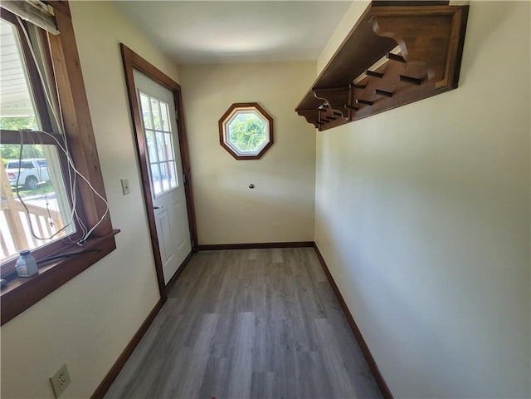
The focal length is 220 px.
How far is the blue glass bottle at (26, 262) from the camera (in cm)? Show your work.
Edges: (26, 249), (26, 277)
Real size ~ 11.2 cm
Apparent size = 277 - 249 = 28 px
Depth = focal length * real size / apparent size = 220 * 11.2 / 28 = 88.0 cm
